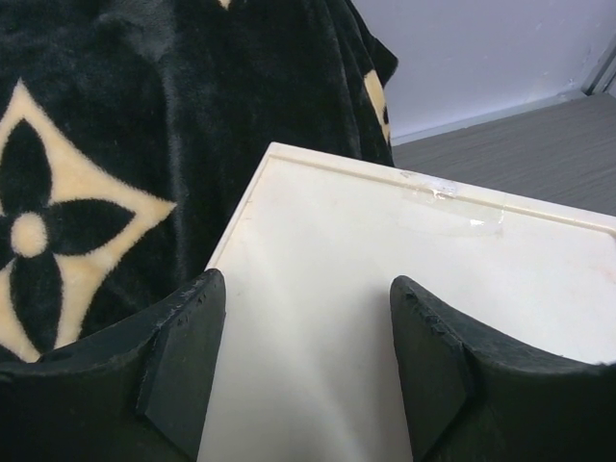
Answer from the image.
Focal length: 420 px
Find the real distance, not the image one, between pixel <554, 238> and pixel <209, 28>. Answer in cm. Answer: About 22.2 centimeters apart.
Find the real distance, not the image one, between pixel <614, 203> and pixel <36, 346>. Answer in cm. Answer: About 64.2 centimeters apart.
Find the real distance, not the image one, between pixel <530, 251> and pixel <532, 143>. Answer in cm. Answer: About 53.3 centimeters apart.
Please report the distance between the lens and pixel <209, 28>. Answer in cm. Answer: Looks like 25.3 centimeters.
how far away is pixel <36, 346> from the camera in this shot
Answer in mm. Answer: Pixel <36, 346> sits about 224 millimeters away.
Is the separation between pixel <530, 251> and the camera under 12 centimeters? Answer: Nope.
